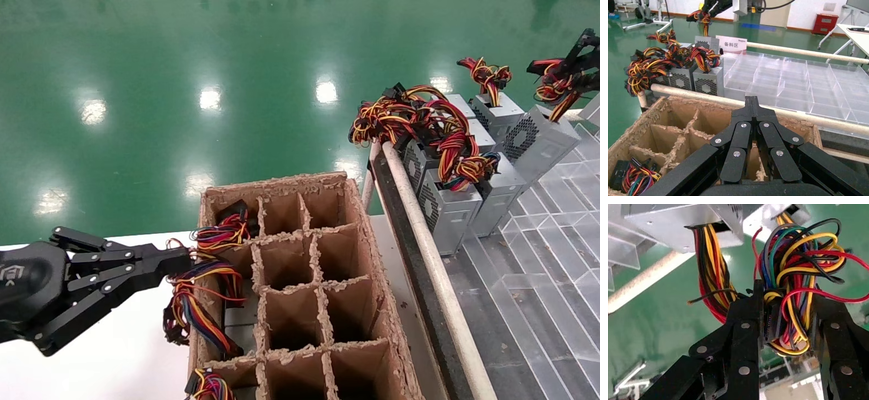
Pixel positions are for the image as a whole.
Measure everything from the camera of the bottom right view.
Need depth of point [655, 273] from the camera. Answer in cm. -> 47.5 cm
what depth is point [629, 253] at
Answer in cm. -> 48.5 cm
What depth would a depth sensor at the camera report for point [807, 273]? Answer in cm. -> 13.7 cm
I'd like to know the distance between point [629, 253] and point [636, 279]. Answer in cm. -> 4.4 cm
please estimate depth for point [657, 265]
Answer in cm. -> 46.9 cm
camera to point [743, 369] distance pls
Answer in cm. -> 8.9 cm
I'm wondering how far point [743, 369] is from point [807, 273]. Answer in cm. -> 6.8 cm
